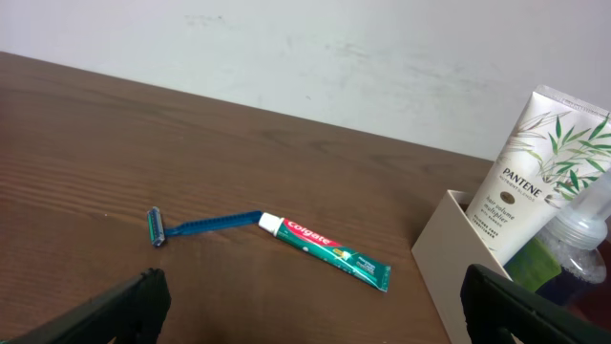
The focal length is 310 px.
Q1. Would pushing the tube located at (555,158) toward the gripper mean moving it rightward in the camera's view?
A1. No

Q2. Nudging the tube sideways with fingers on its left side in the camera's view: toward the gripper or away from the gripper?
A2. Away from the gripper

